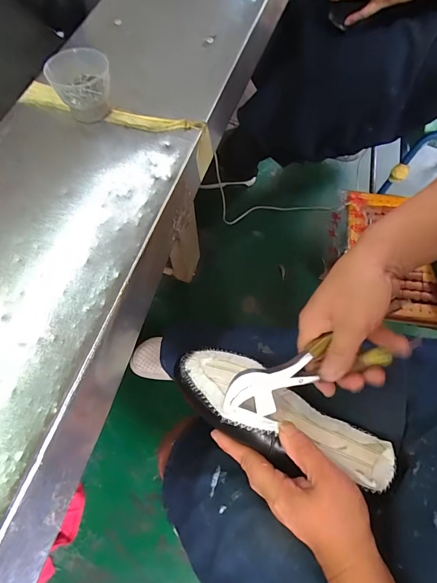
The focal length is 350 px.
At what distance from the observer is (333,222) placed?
70.1cm

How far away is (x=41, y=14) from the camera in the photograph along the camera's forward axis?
0.52 m

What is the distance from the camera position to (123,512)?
83.6 cm

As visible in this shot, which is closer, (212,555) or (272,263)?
(212,555)

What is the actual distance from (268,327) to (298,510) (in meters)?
0.73

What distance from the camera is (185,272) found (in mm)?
1012

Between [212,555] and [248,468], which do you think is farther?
[212,555]

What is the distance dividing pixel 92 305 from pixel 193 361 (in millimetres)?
129

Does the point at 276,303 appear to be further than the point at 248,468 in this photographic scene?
Yes

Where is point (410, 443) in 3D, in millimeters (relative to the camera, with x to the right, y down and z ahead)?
(198, 156, 363)

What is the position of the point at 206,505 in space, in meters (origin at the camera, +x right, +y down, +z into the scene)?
(-0.014, 0.245, 0.404)

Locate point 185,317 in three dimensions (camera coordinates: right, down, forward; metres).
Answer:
(-0.095, 0.074, 1.014)

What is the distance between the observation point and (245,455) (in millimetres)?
338

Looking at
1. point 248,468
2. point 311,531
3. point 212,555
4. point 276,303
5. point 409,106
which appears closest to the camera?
point 311,531

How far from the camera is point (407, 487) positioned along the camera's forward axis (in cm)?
33.5

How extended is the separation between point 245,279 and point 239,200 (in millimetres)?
301

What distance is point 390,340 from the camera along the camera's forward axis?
0.33 meters

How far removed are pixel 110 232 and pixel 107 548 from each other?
79.7 centimetres

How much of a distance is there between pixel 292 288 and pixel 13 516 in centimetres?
90.6

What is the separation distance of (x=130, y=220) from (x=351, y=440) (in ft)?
1.01

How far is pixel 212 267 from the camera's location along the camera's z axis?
106.4 cm

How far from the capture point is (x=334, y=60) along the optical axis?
0.81 meters

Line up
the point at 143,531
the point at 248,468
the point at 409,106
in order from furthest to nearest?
the point at 143,531, the point at 409,106, the point at 248,468
